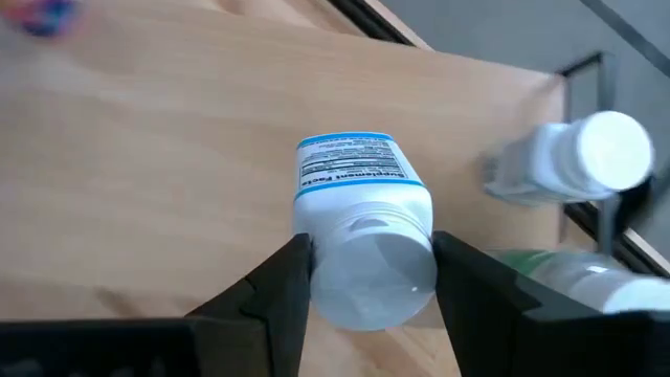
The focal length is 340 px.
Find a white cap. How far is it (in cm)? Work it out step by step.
Location: (612, 141)
Edges: (613, 111), (613, 190)
Apparent size = 190 - 111 = 79 px
Real size ≈ 3.8 cm
Depth = focal length · real size / apparent size = 340 · 3.8 / 79 = 16.4 cm
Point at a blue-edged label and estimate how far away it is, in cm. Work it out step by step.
Location: (348, 158)
Edges: (297, 168), (405, 156)
Apparent size = √((405 - 297)² + (168 - 156)²) = 109 px
Real size ≈ 4.3 cm
Depth = focal length · real size / apparent size = 340 · 4.3 / 109 = 13.4 cm
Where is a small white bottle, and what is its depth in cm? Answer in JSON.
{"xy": [584, 275], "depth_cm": 13.2}
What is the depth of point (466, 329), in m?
0.079
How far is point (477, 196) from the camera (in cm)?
23.8
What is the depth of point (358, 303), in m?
0.101
